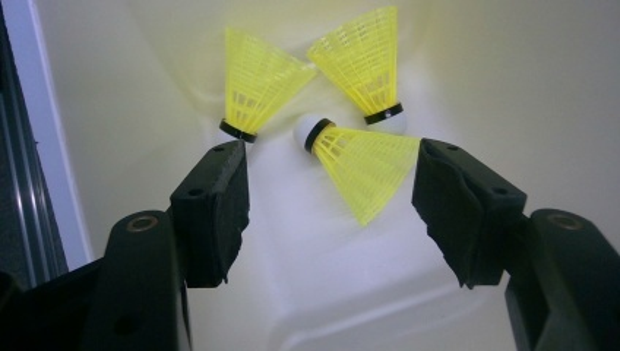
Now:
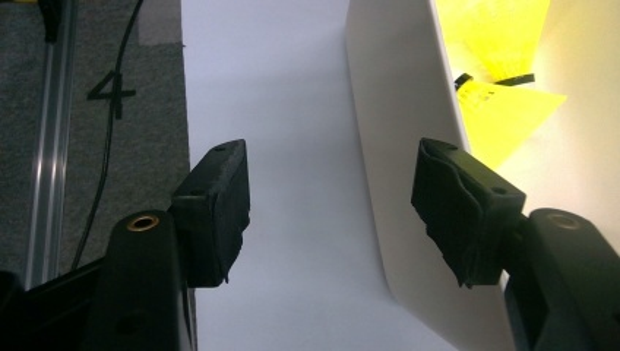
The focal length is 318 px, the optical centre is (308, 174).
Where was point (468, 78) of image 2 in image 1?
[328, 123]
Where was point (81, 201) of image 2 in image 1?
hidden
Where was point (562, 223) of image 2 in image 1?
on the gripper
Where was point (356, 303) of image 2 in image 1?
out of view
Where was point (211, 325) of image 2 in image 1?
out of view
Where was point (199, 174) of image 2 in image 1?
on the gripper
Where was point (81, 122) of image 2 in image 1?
hidden
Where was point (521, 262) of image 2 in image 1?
on the gripper
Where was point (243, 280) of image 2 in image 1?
out of view
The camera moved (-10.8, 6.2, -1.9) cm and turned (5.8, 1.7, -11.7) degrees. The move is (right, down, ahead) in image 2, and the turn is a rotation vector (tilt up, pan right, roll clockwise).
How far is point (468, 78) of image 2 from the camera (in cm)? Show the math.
Same point in image 1: (328, 123)
Lens distortion: small
Without the rotation = (328, 123) rotated by (-5.8, -1.7, 11.7) degrees = (325, 160)
Parallax in x = 325 - 468 = -143 px
Pixels from centre = 325 - 308 = 17 px
Depth = (focal length * move right - pixels from centre * move ahead) / parallax = (318 * (-10.8) - 17 * (-1.9)) / (-143) = (-3434.4 - (-32.3)) / (-143) = -3402.1 / (-143) = 23.8 cm
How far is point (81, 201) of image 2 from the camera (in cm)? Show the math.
Same point in image 1: hidden, so can't triangulate
Depth ≈ 87.9 cm
